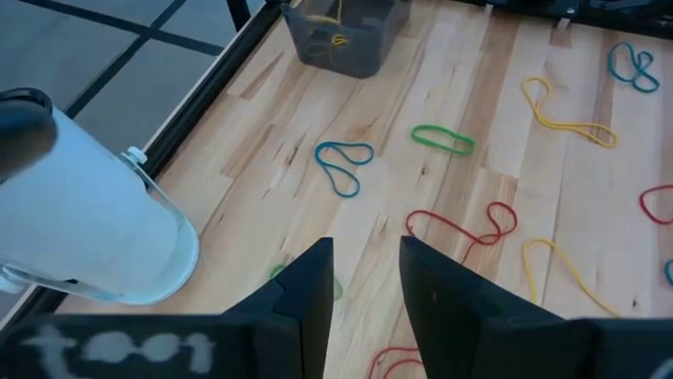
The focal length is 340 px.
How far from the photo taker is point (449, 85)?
457mm

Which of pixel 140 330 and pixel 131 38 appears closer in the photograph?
pixel 140 330

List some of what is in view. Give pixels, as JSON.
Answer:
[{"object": "yellow band", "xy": [337, 42]}]

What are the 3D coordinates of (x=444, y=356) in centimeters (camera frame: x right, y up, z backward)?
(2.3, -3.6, -7.5)

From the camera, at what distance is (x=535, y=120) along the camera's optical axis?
16.58 inches

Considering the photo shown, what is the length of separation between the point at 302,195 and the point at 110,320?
0.360 metres

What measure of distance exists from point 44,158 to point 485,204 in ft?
1.242

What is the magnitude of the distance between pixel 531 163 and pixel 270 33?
421 mm

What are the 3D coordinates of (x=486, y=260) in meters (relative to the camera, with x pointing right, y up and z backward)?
(0.150, -0.068, -0.344)

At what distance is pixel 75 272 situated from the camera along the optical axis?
0.837 feet

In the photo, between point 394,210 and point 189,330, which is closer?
point 189,330

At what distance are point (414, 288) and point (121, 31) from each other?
95.35 inches

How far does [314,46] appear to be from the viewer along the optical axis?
0.456 meters

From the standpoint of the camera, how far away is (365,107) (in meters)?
0.449

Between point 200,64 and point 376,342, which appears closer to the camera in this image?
point 376,342

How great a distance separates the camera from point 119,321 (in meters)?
0.035

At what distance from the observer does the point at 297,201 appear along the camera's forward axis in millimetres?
391

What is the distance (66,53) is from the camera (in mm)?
1863
